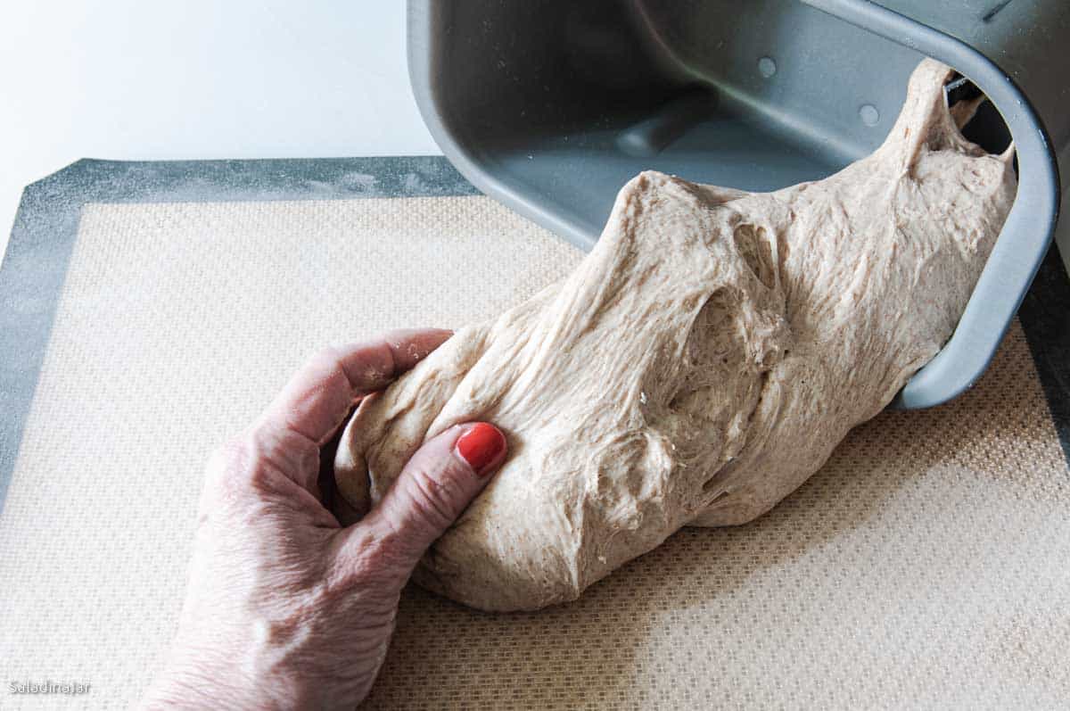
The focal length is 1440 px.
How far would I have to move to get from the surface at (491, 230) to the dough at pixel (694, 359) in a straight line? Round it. 15 cm
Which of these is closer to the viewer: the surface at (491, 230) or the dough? the dough
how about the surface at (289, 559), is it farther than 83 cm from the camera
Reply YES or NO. NO
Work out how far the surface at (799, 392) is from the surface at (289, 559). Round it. 16 cm
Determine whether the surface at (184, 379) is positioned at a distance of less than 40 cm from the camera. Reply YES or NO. NO
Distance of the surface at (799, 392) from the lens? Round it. 43 cm
